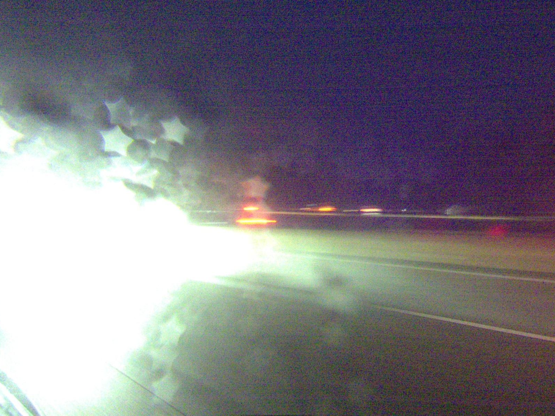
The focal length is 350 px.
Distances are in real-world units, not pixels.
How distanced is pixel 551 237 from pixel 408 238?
11.0 ft

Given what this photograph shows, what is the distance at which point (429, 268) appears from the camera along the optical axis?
8894 mm

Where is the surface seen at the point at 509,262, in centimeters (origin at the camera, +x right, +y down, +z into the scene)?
(570, 131, 848)

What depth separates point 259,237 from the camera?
568 inches

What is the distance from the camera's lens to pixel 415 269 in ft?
30.0

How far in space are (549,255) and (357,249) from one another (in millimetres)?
4979

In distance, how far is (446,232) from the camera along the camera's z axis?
1184 cm

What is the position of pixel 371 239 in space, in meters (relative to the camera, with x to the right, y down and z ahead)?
(3.02, 0.96, 11.07)

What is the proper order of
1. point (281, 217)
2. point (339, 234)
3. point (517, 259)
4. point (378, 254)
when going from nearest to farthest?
point (517, 259) → point (378, 254) → point (339, 234) → point (281, 217)

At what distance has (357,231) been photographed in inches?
556

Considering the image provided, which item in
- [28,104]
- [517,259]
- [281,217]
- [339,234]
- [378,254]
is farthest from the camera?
[281,217]

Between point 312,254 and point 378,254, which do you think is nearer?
point 378,254

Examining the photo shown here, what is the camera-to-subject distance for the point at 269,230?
1409cm

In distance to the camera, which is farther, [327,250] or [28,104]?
[327,250]

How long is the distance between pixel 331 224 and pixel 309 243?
2581 mm

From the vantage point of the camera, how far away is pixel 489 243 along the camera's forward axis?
29.2ft

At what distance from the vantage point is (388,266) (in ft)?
32.3

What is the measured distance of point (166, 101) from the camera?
1.46m

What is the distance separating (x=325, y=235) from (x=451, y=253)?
13.8ft

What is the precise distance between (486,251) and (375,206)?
40832 mm

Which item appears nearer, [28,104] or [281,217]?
[28,104]

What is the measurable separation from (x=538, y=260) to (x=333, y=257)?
5.33m

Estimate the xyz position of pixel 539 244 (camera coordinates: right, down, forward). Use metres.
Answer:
(6.23, 0.85, 8.19)
